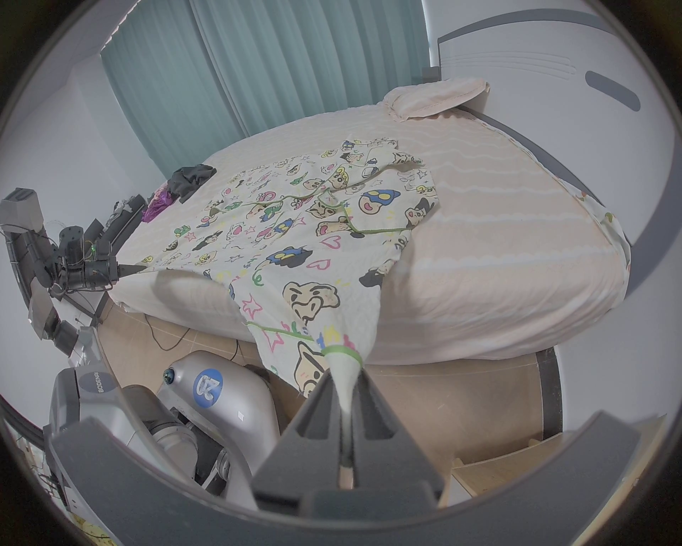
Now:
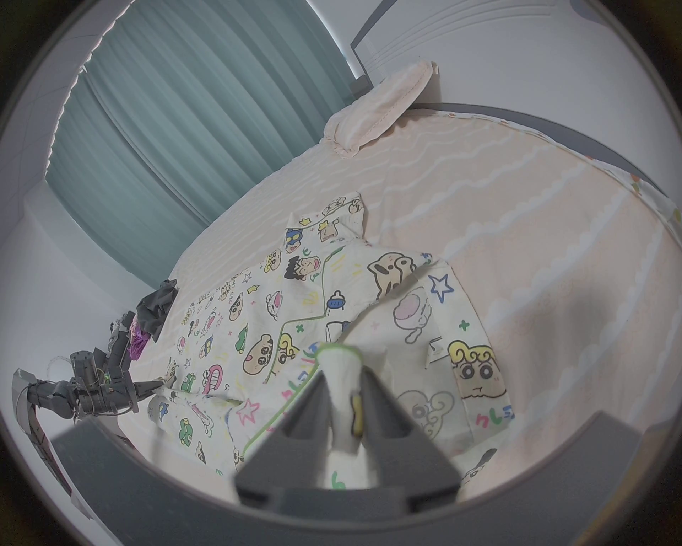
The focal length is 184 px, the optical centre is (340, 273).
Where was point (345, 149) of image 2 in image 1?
[397, 115]
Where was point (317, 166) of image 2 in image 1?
[371, 119]
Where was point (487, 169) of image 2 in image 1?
[477, 152]
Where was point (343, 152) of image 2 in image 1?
[395, 116]
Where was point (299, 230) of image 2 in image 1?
[352, 144]
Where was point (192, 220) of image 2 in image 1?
[234, 128]
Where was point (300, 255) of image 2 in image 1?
[352, 153]
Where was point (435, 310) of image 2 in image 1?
[416, 178]
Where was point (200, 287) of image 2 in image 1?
[249, 167]
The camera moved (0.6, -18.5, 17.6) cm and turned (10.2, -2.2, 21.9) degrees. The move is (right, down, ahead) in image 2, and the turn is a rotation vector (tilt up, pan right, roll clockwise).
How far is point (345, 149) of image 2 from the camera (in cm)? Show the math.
In image 1: (397, 115)
Lens distortion: too large to triangulate
Depth ≈ 52.7 cm
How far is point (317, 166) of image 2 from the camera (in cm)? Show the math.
In image 1: (371, 119)
Lens distortion: too large to triangulate
Depth ≈ 59.2 cm
